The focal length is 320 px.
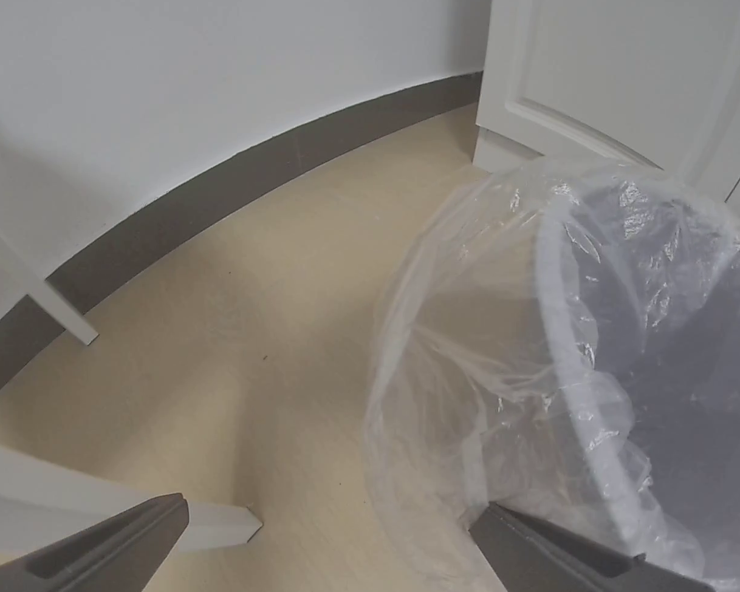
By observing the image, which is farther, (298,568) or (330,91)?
(330,91)

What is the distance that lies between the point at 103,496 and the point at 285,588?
213 mm

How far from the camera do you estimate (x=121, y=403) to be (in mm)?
301

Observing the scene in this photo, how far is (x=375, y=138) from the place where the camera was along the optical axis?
67.3 cm

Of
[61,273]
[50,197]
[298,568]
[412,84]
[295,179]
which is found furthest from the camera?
[412,84]

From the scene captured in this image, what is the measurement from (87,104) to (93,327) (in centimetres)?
31.6

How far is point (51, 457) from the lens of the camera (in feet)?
0.799

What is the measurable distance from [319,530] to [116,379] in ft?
1.060

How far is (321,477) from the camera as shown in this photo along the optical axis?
0.263 m

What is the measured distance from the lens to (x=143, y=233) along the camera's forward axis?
41.6 cm

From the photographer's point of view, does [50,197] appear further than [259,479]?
Yes

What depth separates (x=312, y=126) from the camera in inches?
21.50

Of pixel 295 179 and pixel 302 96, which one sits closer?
pixel 302 96

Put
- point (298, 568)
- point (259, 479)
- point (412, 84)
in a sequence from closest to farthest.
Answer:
point (298, 568), point (259, 479), point (412, 84)

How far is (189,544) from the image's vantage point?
0.138 meters

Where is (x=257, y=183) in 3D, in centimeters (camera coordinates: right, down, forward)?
(-19.2, -20.5, 53.0)

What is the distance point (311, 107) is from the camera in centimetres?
52.5

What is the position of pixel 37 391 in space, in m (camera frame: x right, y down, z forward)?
(-0.497, 0.123, 0.299)

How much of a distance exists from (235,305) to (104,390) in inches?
8.49

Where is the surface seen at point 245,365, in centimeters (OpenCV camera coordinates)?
(-14.4, 7.8, 33.9)

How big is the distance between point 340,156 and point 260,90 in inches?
8.84

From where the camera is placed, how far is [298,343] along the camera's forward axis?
357mm

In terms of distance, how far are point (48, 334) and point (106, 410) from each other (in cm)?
20.8
